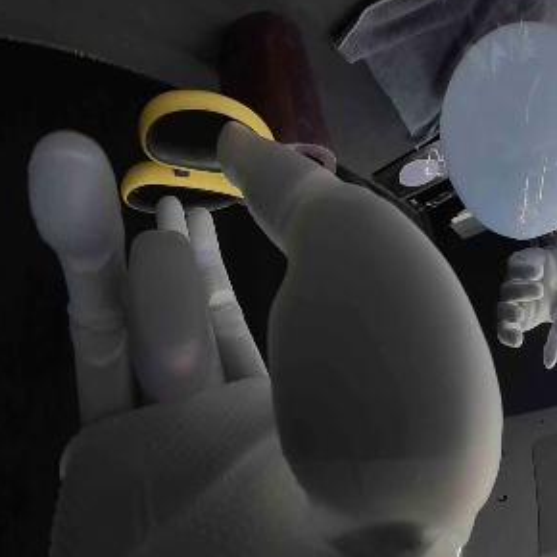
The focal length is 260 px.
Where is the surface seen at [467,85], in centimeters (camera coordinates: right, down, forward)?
(17.9, -14.0, 17.5)

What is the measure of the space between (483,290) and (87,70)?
2.805 m

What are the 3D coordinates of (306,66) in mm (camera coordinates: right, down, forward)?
(22, -130, 171)

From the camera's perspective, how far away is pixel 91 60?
150 mm

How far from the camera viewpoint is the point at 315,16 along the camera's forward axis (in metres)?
0.172

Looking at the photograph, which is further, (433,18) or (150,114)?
(433,18)

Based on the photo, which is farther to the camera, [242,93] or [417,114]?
[417,114]

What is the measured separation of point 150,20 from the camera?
143mm

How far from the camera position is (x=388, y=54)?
0.691 feet

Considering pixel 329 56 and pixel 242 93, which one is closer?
pixel 242 93

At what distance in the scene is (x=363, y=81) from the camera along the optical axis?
0.251 m

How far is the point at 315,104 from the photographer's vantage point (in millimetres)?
166

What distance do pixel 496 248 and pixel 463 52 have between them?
252.8 cm

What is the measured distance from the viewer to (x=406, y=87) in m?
0.257

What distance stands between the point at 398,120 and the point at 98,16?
37.2 cm

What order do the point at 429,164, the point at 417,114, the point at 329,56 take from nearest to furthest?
the point at 329,56, the point at 417,114, the point at 429,164

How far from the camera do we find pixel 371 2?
0.531ft

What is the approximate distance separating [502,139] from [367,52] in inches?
5.40

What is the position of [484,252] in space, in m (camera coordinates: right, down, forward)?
(1.981, -0.154, 2.015)

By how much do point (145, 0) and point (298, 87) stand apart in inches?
5.07

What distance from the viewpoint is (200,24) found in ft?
0.523

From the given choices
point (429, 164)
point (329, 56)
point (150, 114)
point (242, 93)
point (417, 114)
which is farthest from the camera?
point (429, 164)

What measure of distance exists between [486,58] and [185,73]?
0.284 metres
